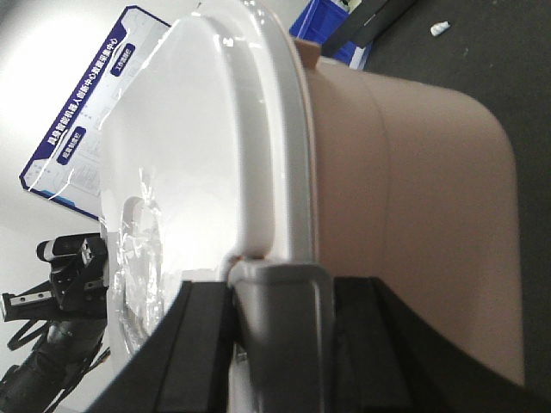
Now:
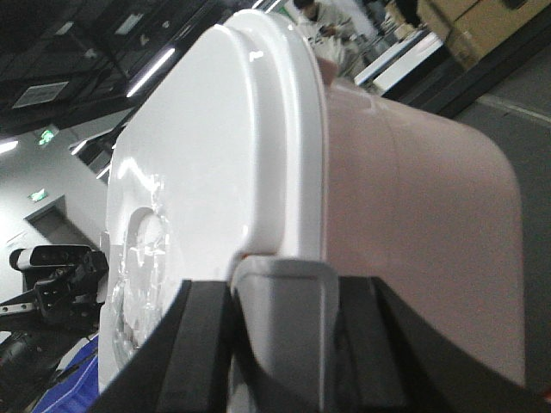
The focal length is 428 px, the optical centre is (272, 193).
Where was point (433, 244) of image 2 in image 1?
[389, 152]
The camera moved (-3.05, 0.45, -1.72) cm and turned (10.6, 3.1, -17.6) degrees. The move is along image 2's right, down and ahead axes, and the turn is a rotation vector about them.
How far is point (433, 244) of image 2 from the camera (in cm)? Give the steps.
Same point in image 1: (389, 152)
Lens distortion: small
Corrected for the turn = (389, 152) rotated by (-10.6, -3.1, 17.6) degrees = (360, 264)
Shift in x = 360 - 433 = -73 px
Pixels from centre = 360 - 272 = 88 px
Depth = (focal length * move right - pixels from centre * move ahead) / shift = (428 * (-3.05) - 88 * (-1.72)) / (-73) = (-1305.4 - (-151.36)) / (-73) = -1154.04 / (-73) = 15.8 cm
